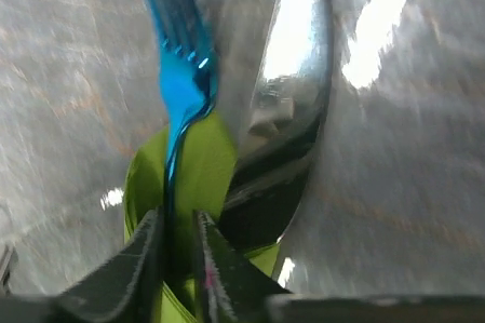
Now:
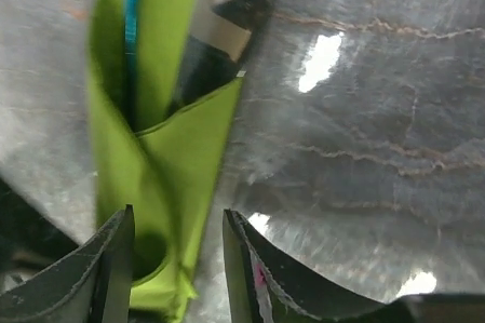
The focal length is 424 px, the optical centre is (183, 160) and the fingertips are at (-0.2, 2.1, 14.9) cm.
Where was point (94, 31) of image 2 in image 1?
[134, 188]
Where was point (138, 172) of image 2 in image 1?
[179, 317]
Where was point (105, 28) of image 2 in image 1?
[145, 185]
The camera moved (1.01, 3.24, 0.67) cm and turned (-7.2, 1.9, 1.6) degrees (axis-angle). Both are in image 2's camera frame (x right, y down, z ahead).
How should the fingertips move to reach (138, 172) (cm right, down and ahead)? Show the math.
Match in image 1: (179, 317)
Lens distortion: small
Without the rotation = (179, 317) rotated by (7.2, -1.9, -1.6) degrees = (169, 259)
Shift in y = 259 - 172 = 87 px
Pixels from centre = 259 - 160 = 99 px
Depth = (focal length · move down - pixels from centre · move ahead) / shift = (424 · 3.24 - 99 · 0.67) / 87 = (1373.76 - 66.33) / 87 = 1307.43 / 87 = 15.0 cm
Right of the camera = (x - centre x) · depth / focal length = (138 - 183) · 15.0 / 424 = -1.6 cm
Down from the camera = (y - centre y) · depth / focal length = (172 - 160) · 15.0 / 424 = 0.4 cm
From the fingertips = (right, down, depth) - fingertips = (-1.6, 0.4, 15.0) - (-0.2, 2.1, 14.9) = (-1.4, -1.7, 0.1) cm
Between the fingers? maybe
